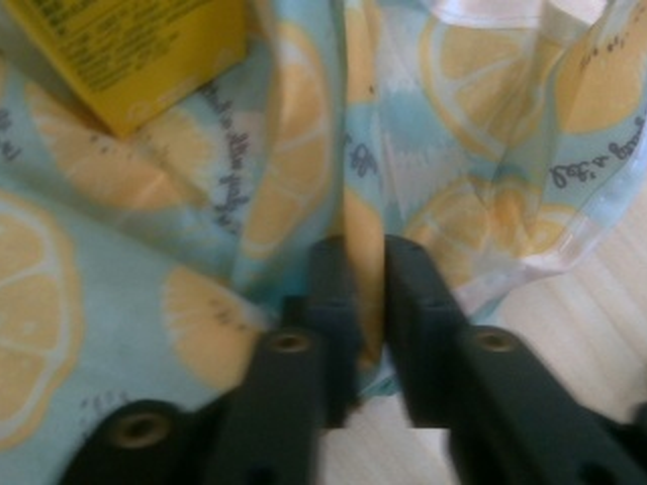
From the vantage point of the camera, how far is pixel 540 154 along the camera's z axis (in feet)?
0.318

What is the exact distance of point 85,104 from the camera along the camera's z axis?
8.2 centimetres

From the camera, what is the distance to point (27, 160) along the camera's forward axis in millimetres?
80

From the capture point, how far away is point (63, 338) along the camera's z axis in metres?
0.077

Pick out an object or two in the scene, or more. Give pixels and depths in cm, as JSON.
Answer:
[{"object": "bag", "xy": [197, 213], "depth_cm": 9.4}]

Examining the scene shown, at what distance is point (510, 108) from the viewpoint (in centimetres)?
11.3

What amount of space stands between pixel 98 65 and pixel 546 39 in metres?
0.108

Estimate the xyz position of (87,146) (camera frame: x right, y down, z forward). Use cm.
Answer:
(-4.6, -1.9, 8.5)

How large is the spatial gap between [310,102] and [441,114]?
0.042 m

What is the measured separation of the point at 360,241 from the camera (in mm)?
90

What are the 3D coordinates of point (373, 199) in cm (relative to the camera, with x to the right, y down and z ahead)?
(1.0, -0.9, 9.1)

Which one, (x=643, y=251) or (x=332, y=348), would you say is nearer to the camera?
(x=332, y=348)

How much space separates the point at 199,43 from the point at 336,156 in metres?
0.034

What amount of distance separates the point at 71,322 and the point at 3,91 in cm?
4.2

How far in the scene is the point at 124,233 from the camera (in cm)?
9.0

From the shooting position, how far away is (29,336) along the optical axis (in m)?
0.076

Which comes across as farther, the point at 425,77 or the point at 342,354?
the point at 425,77
